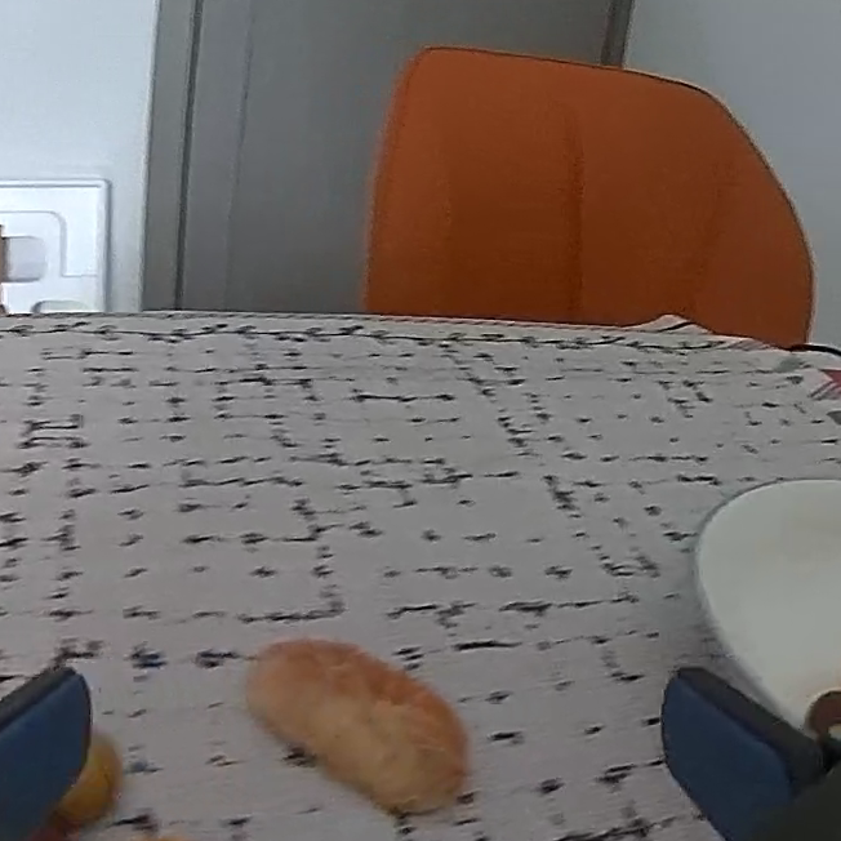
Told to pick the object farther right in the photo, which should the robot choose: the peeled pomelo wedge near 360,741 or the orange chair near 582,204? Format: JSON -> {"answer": "the orange chair"}
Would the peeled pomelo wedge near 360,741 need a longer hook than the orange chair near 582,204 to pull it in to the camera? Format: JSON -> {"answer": "no"}
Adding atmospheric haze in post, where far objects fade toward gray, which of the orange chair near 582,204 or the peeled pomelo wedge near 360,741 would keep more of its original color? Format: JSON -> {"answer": "the peeled pomelo wedge"}
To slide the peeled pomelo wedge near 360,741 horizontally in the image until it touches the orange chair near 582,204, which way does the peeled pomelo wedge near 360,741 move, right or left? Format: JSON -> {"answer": "right"}
